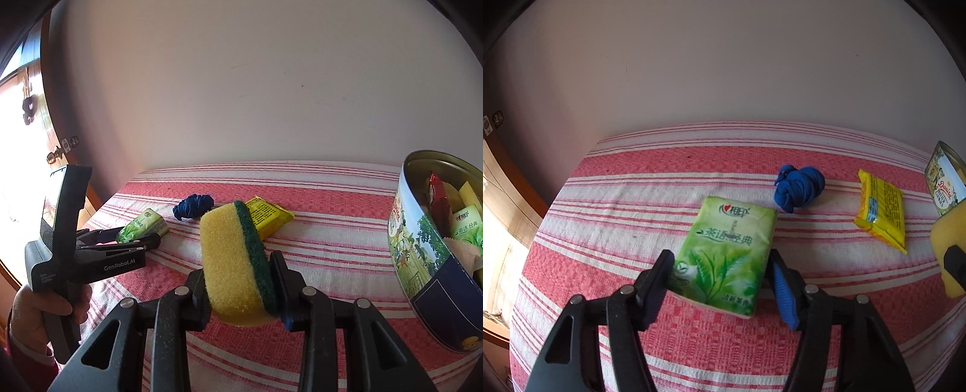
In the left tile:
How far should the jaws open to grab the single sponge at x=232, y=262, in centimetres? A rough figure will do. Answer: About 3 cm
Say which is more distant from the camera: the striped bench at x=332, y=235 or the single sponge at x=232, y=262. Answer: The striped bench
